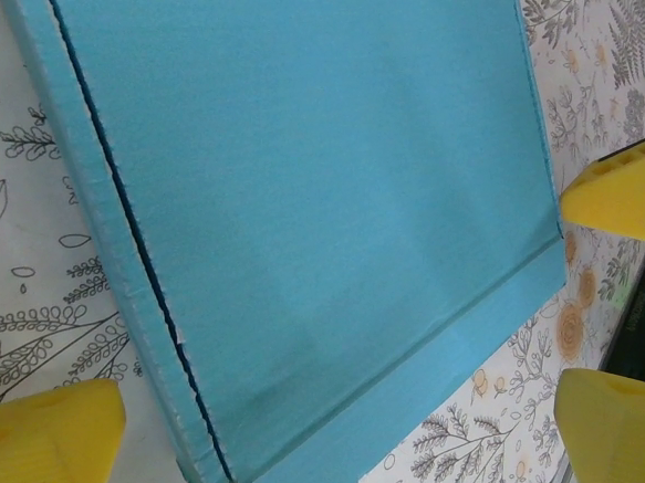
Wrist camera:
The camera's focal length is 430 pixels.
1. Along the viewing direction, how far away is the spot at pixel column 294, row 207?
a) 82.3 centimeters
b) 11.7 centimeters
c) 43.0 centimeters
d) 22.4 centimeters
b)
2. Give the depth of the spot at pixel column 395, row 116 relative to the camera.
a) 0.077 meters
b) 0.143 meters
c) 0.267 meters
b)
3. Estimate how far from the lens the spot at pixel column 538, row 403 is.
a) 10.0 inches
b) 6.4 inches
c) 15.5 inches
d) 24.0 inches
a)
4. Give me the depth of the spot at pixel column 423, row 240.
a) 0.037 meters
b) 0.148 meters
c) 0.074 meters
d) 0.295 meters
b)
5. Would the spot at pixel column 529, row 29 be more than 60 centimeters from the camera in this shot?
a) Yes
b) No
b)
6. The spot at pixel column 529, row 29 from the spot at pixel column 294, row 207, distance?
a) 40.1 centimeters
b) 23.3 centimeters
b)
